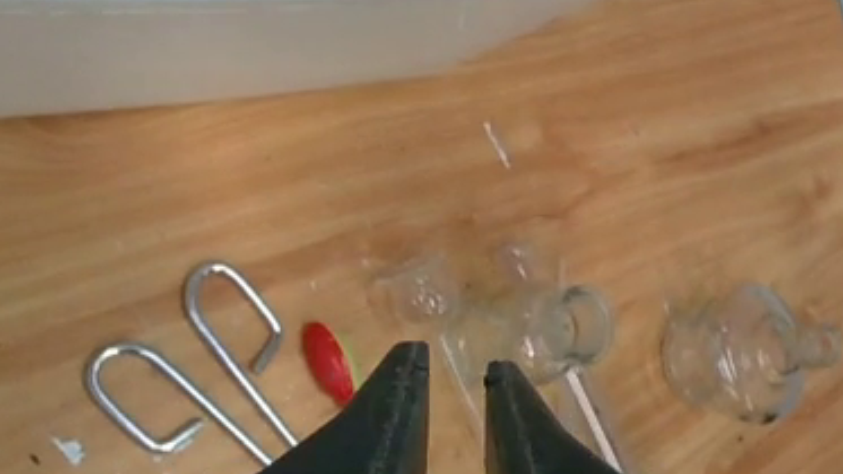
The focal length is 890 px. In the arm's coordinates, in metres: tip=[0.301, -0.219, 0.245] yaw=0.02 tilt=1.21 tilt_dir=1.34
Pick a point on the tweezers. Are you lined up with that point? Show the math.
Tweezers: pixel (179, 382)
Going straight down, the gripper lands at: (126, 428)
Gap right in the picture: about 0.018 m
Gap up in the picture: about 0.020 m
Picture right, in the arm's axes = (cos(yaw), sin(yaw)) = (cos(0.02), sin(0.02)) = (1.000, 0.020)
Picture up, in the arm's axes = (-sin(yaw), cos(yaw)) = (-0.020, 1.000)
Move = gap right * picture right + gap up * picture up = 0.018 * (1.000, 0.020) + 0.020 * (-0.020, 1.000) = (0.018, 0.020) m
New position = tip + move = (0.301, -0.219) + (0.018, 0.020) = (0.319, -0.199) m
Distance to move = sqrt(0.018^2 + 0.020^2) = 0.027 m
Lined up (within 0.02 m)? 0.027 >= 0.02, so no
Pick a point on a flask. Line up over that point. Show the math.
Flask: pixel (740, 350)
Going straight down, the gripper lands at: (126, 428)
Gap right in the picture: about 0.304 m
Gap up in the picture: about 0.058 m
Picture right, in the arm's axes = (cos(yaw), sin(yaw)) = (cos(0.02), sin(0.02)) = (1.000, 0.020)
Picture up, in the arm's axes = (-sin(yaw), cos(yaw)) = (-0.020, 1.000)
Move = gap right * picture right + gap up * picture up = 0.304 * (1.000, 0.020) + 0.058 * (-0.020, 1.000) = (0.303, 0.064) m
New position = tip + move = (0.301, -0.219) + (0.303, 0.064) = (0.604, -0.155) m
Distance to move = sqrt(0.303^2 + 0.064^2) = 0.310 m
Lined up before moving (within 0.02 m)? 0.310 >= 0.02, so no
